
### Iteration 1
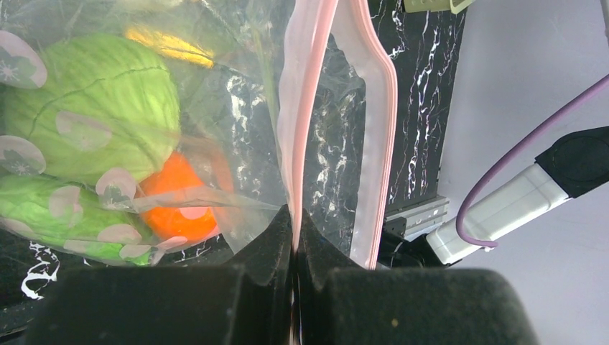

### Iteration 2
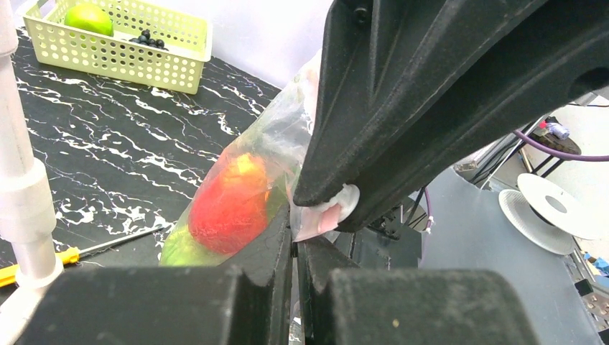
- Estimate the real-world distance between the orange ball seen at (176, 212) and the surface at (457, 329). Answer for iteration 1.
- around 25.9 centimeters
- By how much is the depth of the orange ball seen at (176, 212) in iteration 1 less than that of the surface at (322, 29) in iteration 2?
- 47.6 centimeters
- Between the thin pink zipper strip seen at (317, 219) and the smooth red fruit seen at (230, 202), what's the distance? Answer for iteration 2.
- around 9.3 centimeters
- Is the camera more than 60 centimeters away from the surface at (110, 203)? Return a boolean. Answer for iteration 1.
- false
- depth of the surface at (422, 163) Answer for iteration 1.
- around 67.1 centimeters
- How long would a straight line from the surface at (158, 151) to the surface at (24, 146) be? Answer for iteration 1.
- around 8.4 centimeters
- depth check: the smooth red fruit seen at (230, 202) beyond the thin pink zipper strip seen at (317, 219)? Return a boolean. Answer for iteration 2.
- true
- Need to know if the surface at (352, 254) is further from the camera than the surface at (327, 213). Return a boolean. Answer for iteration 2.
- true
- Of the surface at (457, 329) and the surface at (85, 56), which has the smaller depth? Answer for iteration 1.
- the surface at (457, 329)
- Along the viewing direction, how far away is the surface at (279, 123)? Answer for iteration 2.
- around 14.4 centimeters
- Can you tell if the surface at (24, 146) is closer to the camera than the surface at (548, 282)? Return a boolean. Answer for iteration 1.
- true
